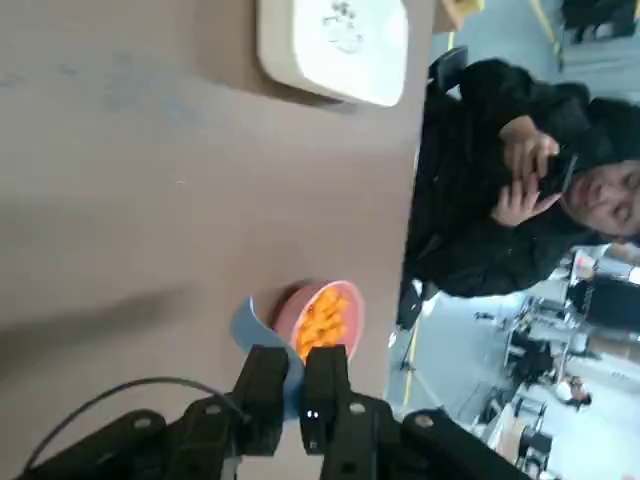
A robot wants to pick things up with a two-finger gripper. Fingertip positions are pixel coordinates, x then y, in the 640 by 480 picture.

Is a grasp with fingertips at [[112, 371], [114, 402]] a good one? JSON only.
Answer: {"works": true}

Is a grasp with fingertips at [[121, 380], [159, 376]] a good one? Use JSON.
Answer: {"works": false, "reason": "too_narrow"}

